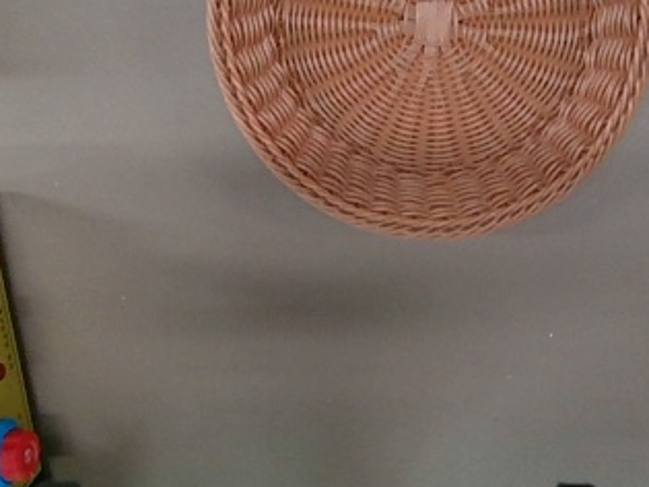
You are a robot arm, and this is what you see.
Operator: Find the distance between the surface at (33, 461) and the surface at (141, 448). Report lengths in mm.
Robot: About 89 millimeters
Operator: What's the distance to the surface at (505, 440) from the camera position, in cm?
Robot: About 66.7 centimeters
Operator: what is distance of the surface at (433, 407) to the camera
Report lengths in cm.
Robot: About 66.7 centimeters
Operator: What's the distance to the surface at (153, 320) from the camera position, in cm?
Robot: About 67.6 centimeters
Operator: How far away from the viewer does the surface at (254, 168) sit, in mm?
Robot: About 619 millimeters
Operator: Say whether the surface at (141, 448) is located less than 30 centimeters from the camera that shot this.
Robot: No
